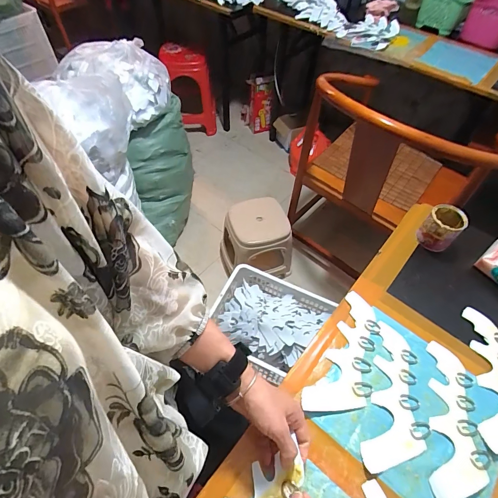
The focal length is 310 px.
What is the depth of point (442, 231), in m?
0.589
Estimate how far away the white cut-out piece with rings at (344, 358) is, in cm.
50.3
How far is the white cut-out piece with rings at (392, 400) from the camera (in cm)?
47.0
